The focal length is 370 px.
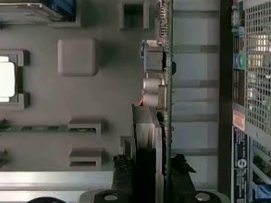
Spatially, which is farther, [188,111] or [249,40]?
[188,111]

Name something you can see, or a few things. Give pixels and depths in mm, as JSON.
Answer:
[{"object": "gpu", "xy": [162, 64], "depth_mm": 148}]

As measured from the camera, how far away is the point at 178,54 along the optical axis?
1.364 ft

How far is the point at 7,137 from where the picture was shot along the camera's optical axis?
0.415 metres

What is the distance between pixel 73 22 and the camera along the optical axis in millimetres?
363

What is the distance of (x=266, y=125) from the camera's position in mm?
313

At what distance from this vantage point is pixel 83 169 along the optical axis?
15.96 inches

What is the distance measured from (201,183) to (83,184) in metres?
0.137

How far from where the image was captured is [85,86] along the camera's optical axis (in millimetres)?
411

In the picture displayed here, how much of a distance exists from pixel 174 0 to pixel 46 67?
0.163 meters

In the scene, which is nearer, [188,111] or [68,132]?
[68,132]

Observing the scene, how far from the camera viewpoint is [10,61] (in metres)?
0.391

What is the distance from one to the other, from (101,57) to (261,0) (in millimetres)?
181

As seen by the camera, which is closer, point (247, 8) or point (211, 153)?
point (247, 8)

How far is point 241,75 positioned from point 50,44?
0.209 m

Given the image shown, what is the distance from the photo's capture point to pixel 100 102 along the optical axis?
0.415 metres

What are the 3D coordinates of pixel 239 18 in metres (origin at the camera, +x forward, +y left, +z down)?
(0.374, -0.108, -0.086)

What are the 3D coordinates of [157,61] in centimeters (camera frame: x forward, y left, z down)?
(14.8, -0.9, -1.7)
